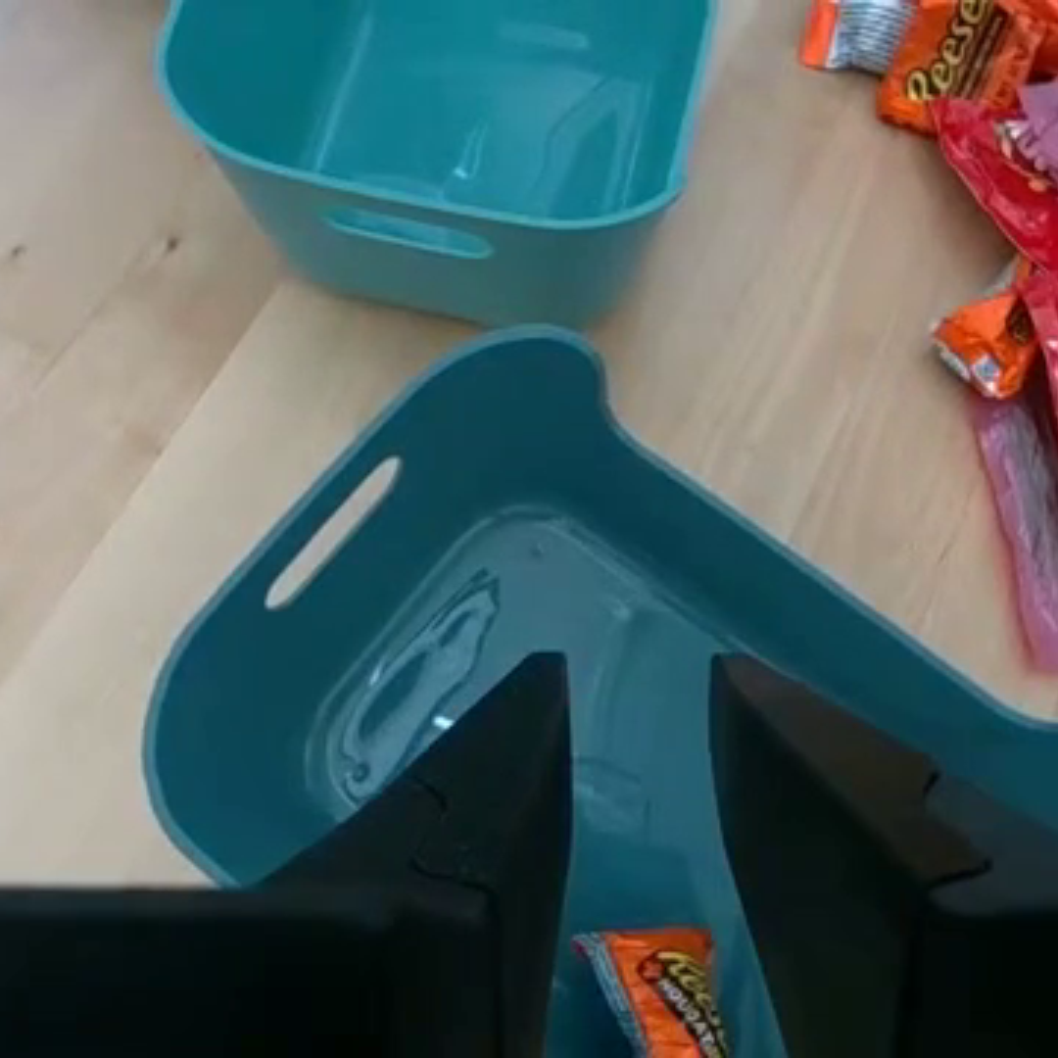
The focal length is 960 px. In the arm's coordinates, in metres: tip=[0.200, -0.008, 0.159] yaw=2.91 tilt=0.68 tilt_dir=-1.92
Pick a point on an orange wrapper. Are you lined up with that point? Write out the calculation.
Orange wrapper: at (968, 48)
Spot straight below the gripper: (537, 795)
Gap right in the image ≈ 0.146 m
Gap up in the image ≈ 0.250 m
Image right, in the arm's axes = (cos(yaw), sin(yaw)) = (cos(2.91), sin(2.91)) = (-0.973, 0.230)
Image up, in the arm's axes = (-sin(yaw), cos(yaw)) = (-0.230, -0.973)
Move = gap right * image right + gap up * image up = 0.146 * (-0.973, 0.230) + 0.250 * (-0.230, -0.973) = (-0.200, -0.210) m
Goal = tip + move = (0.200, -0.008) + (-0.200, -0.210) = (0.000, -0.218) m
Length of the move = sqrt((-0.200)^2 + (-0.210)^2) = 0.290 m
Lined up (within 0.02 m)? 0.290 >= 0.02, so no
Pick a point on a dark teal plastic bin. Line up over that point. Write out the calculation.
Dark teal plastic bin: at (445, 136)
Spot straight below the gripper: (537, 795)
Gap right in the image ≈ -0.034 m
Gap up in the image ≈ 0.223 m
Image right, in the arm's axes = (cos(yaw), sin(yaw)) = (cos(2.91), sin(2.91)) = (-0.973, 0.230)
Image up, in the arm's axes = (-sin(yaw), cos(yaw)) = (-0.230, -0.973)
Move = gap right * image right + gap up * image up = -0.034 * (-0.973, 0.230) + 0.223 * (-0.230, -0.973) = (-0.018, -0.225) m
Goal = tip + move = (0.200, -0.008) + (-0.018, -0.225) = (0.182, -0.233) m
Length of the move = sqrt((-0.018)^2 + (-0.225)^2) = 0.226 m
Lined up already (within 0.02 m)? 0.226 >= 0.02, so no
